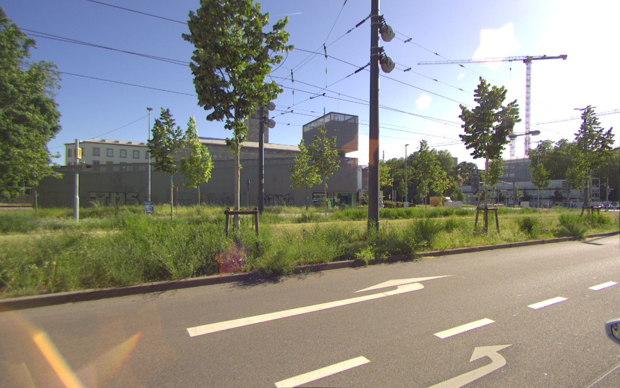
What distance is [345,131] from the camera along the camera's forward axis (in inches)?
1813

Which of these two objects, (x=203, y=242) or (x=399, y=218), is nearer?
(x=203, y=242)

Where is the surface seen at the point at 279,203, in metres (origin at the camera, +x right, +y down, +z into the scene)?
(-4.26, 0.91, 41.30)

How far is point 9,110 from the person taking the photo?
98.3 feet

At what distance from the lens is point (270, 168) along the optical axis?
40.8 m

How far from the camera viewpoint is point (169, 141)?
1655cm

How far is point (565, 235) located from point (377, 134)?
325 inches

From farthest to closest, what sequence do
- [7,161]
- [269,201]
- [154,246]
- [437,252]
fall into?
[269,201] → [7,161] → [437,252] → [154,246]

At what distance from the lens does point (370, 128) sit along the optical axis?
1044 cm

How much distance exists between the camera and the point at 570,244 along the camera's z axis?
10223 mm

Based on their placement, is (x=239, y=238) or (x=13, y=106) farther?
(x=13, y=106)

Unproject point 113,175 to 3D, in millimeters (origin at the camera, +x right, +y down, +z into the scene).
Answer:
(-20665, -2107, 33026)

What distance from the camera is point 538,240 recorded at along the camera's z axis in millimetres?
10842

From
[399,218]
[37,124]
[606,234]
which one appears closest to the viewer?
[606,234]

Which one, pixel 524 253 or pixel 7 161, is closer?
pixel 524 253

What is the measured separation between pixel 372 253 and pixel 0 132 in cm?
3068

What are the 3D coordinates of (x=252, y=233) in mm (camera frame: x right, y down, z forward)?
(-1269, 754, 6726)

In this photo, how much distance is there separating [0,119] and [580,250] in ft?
116

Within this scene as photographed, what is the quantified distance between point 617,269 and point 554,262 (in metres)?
1.05

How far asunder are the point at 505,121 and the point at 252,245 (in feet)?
32.6

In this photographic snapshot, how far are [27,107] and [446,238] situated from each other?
33.5 m

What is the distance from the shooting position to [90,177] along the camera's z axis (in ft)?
106

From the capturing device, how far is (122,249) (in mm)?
5317
